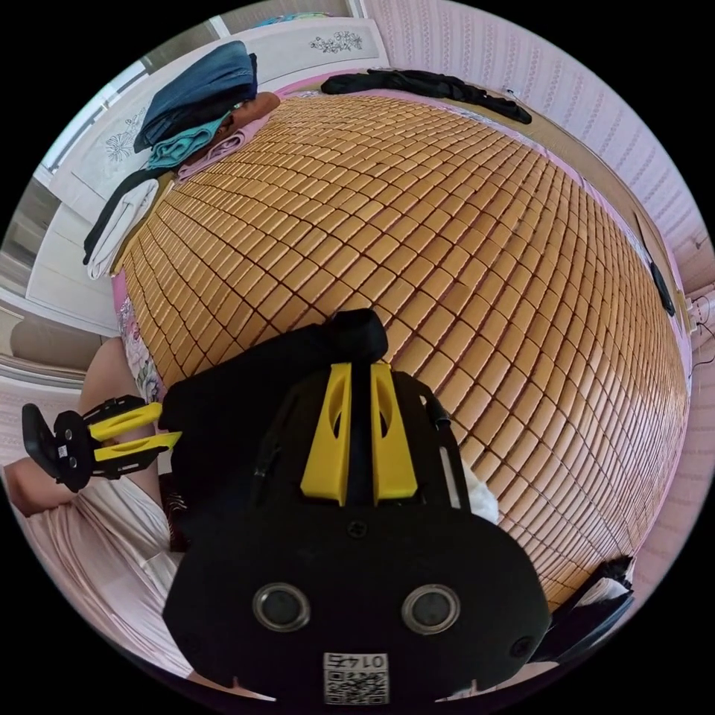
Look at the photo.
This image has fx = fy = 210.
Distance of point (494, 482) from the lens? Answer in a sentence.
Along the camera's viewing axis, point (494, 482) is 165 millimeters out.
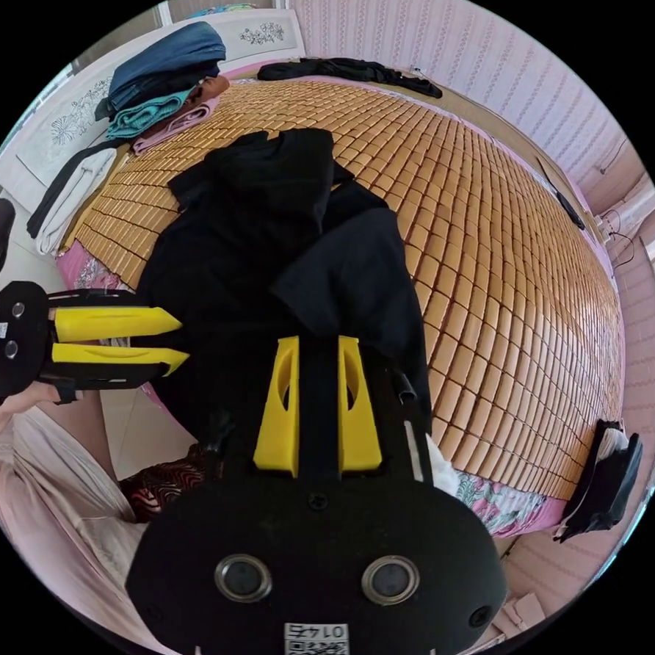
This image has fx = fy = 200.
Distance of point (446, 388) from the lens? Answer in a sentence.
Along the camera's viewing axis, point (446, 388) is 193 millimeters out.
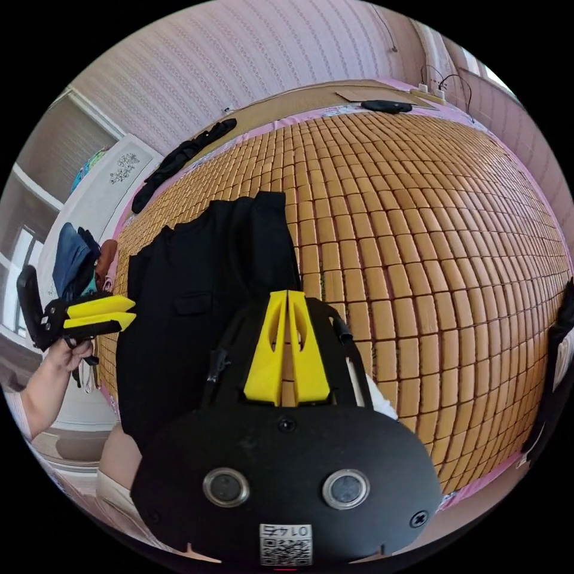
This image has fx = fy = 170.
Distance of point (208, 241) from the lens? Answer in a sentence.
Along the camera's viewing axis, point (208, 241) is 292 millimeters out.
